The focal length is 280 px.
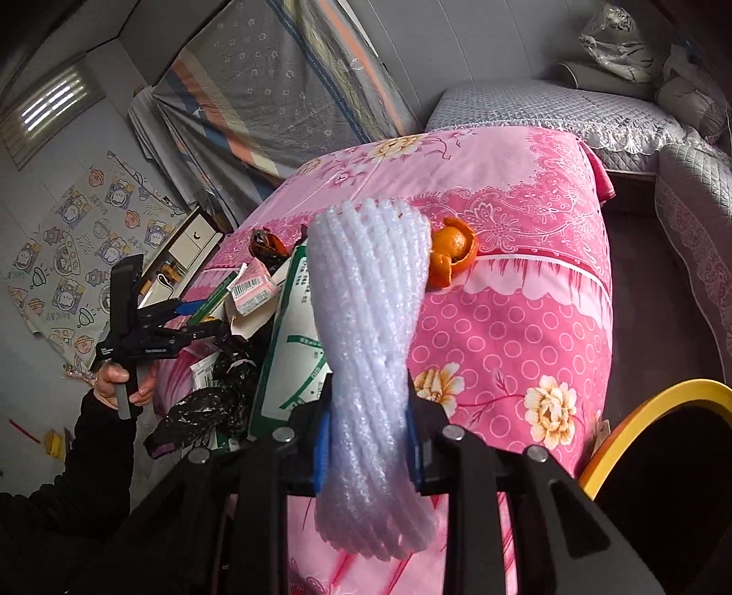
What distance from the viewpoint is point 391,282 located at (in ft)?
0.329

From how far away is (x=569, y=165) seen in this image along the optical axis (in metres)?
0.289

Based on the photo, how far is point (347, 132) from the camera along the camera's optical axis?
132.5cm

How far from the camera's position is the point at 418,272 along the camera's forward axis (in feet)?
0.355

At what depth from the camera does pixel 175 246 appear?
6.672 feet

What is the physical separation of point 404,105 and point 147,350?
1597 millimetres

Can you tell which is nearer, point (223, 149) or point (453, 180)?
point (453, 180)

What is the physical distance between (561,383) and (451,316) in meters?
0.107

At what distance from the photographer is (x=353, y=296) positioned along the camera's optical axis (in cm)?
9.8

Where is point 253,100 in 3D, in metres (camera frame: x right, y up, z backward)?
(-0.679, 1.268, -1.238)

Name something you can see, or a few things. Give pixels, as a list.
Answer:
- white foam fruit net [371, 320]
- yellow-rimmed bin [650, 412]

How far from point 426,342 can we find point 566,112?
1095 millimetres

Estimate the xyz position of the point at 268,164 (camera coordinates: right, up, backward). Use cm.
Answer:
(-65.4, 98.7, -162.9)

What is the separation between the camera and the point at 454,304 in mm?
236

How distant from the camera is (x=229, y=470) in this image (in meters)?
0.065

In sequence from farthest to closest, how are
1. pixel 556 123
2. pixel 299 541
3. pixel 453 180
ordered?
pixel 556 123 > pixel 453 180 > pixel 299 541

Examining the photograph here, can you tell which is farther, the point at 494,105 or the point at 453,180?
the point at 494,105

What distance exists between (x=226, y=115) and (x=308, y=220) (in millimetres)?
1643
